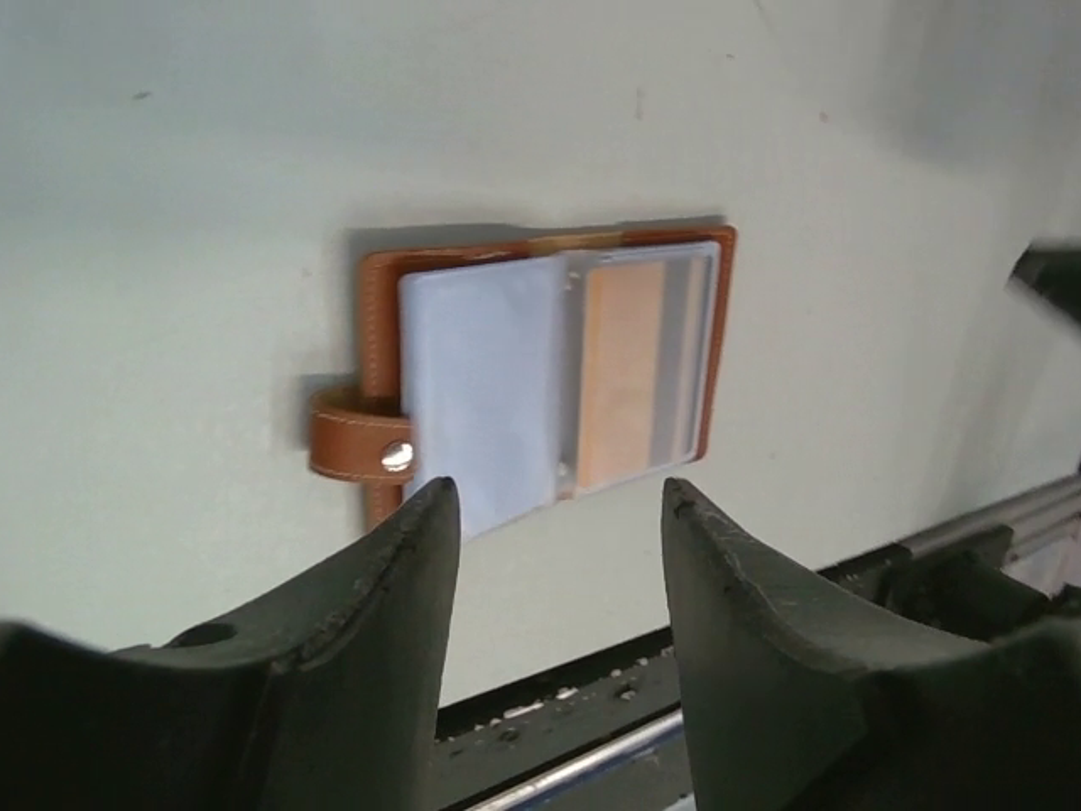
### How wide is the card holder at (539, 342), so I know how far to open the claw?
about 0.097 m

